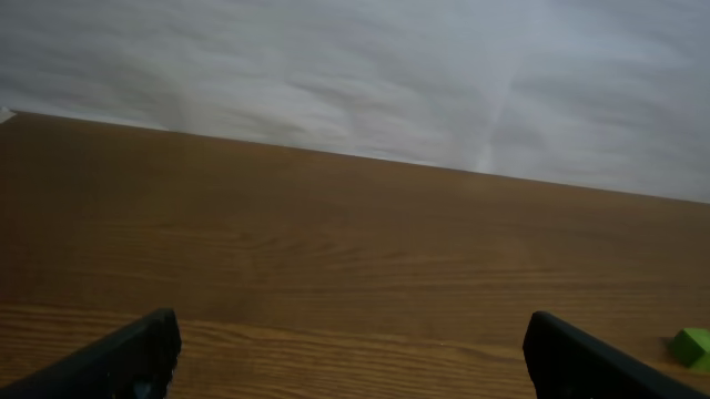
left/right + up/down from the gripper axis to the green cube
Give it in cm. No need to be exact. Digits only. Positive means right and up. (30, -19)
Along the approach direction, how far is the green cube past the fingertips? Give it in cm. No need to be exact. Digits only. 18
